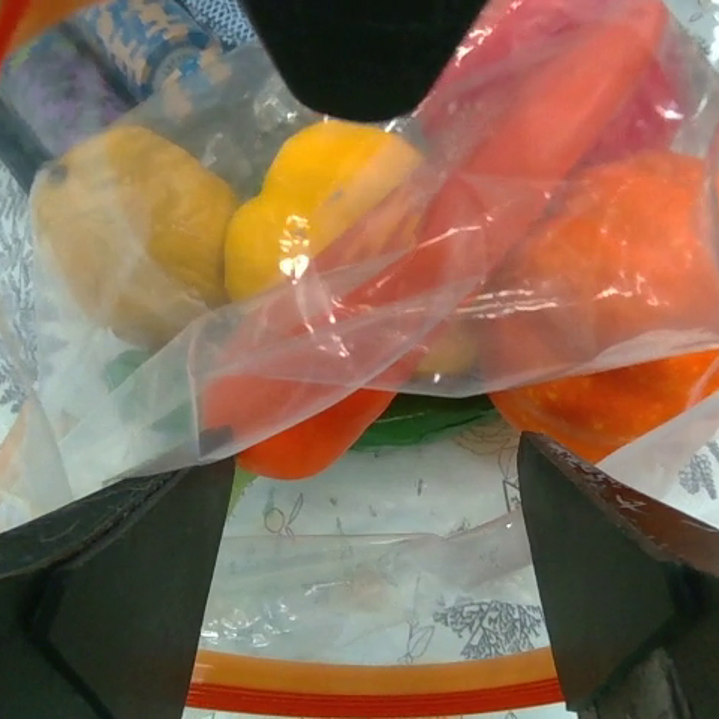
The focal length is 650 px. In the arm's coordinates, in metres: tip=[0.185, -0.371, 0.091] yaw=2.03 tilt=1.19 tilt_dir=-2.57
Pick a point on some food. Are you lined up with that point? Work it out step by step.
Food: at (129, 205)
Where the gripper would land if lowered straight down: (435, 485)
Offset right in the image ≈ -0.076 m
Offset up in the image ≈ 0.076 m
Image right, in the arm's axes = (cos(yaw), sin(yaw)) = (cos(2.03), sin(2.03)) = (-0.443, 0.896)
Image up, in the arm's axes = (-sin(yaw), cos(yaw)) = (-0.896, -0.443)
Move = offset right × image right + offset up × image up = -0.076 × (-0.443, 0.896) + 0.076 × (-0.896, -0.443) = (-0.034, -0.102) m
New position = tip + move = (0.185, -0.371) + (-0.034, -0.102) = (0.151, -0.473) m
Distance to move = √((-0.034)² + (-0.102)²) = 0.108 m
Lined up (within 0.02 m)? 0.108 ≥ 0.02, so no
